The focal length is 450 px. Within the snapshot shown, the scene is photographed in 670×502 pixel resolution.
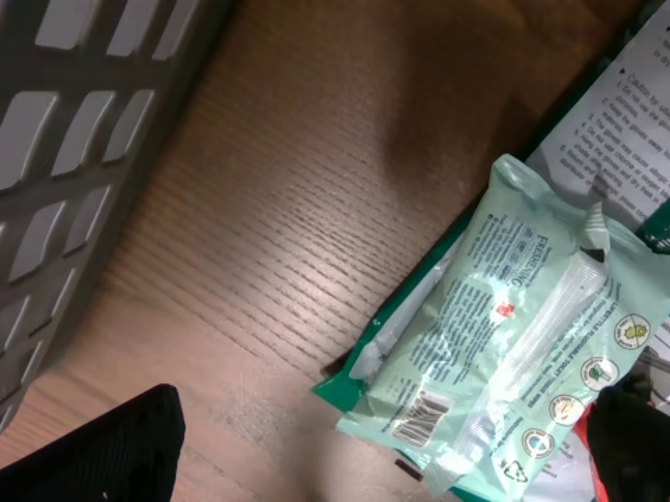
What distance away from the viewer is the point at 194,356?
0.236m

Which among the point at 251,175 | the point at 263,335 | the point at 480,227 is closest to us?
the point at 480,227

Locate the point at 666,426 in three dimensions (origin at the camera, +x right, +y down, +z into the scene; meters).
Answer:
(0.054, 0.029, 0.069)

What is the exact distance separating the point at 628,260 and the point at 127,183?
18.9cm

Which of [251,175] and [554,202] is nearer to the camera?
[554,202]

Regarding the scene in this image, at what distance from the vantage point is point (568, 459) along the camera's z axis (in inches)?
7.48

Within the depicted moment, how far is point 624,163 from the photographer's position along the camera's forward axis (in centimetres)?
15.6

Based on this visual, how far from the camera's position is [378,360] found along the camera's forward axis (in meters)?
0.197

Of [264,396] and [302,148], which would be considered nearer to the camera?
[302,148]

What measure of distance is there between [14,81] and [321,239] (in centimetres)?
12.5

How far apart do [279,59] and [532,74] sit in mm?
100

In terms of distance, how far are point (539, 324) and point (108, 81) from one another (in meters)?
0.154

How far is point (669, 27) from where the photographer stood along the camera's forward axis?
0.143 metres

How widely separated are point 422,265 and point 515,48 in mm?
93

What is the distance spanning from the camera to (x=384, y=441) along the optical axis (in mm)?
185

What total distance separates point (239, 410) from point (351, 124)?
154 millimetres

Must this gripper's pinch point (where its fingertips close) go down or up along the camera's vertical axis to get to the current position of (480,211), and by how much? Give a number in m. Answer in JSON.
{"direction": "up", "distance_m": 0.048}

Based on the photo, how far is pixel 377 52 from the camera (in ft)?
0.581

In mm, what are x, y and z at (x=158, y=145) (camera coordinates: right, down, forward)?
(-77, -46, 207)

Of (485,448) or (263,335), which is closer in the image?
(485,448)

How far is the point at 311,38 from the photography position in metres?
0.182

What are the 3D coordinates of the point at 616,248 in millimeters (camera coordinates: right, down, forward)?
(99, -1, 150)

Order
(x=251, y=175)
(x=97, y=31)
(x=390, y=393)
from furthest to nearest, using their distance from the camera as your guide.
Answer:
1. (x=251, y=175)
2. (x=390, y=393)
3. (x=97, y=31)

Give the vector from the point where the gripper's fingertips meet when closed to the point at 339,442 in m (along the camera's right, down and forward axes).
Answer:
(-0.006, 0.063, 0.136)

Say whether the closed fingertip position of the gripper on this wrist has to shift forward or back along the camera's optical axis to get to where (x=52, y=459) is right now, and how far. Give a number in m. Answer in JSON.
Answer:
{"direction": "back", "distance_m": 0.026}

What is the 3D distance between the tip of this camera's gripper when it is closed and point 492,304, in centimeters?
8.1

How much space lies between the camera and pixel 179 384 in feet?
0.796
